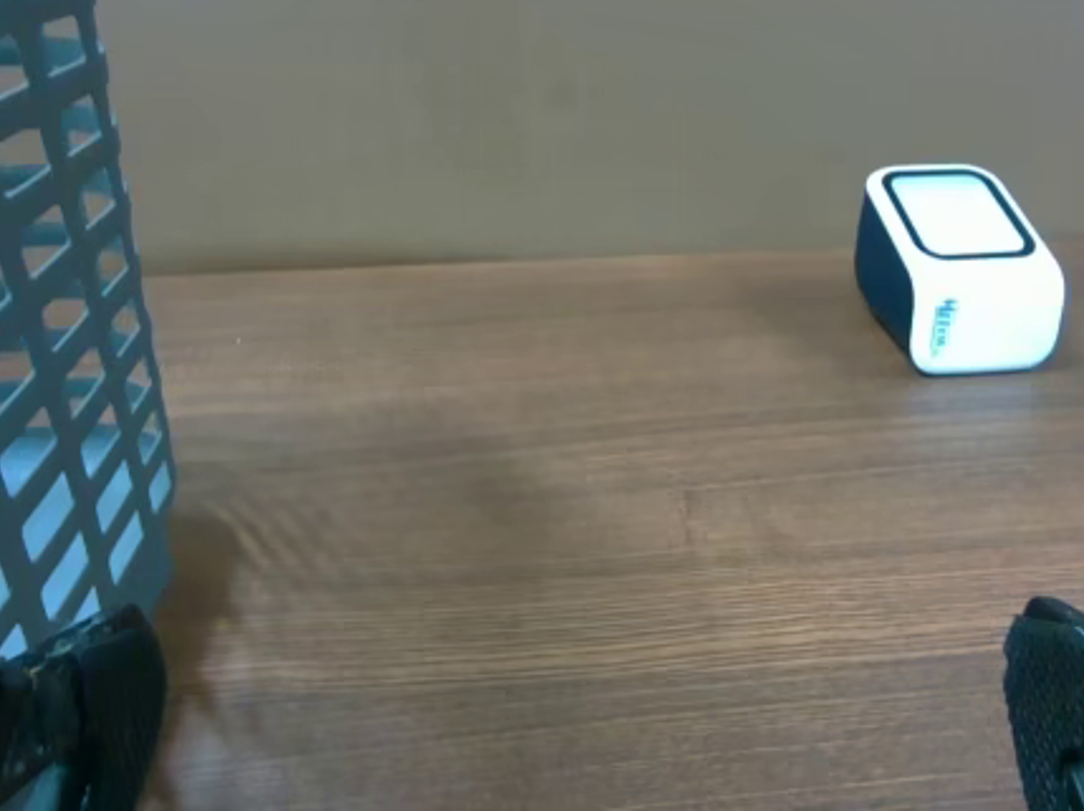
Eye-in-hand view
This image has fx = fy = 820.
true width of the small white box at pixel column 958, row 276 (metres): 0.116
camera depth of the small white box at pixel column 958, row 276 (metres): 0.450
